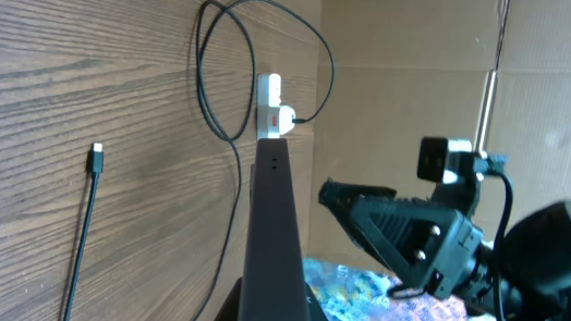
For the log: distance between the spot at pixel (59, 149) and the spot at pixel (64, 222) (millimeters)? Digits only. 64
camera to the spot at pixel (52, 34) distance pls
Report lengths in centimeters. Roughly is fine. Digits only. 28
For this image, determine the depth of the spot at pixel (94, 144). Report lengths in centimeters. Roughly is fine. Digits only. 32
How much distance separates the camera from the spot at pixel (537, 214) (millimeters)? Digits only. 303
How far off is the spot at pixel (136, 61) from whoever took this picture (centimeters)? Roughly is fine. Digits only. 37
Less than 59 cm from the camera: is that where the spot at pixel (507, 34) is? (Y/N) N
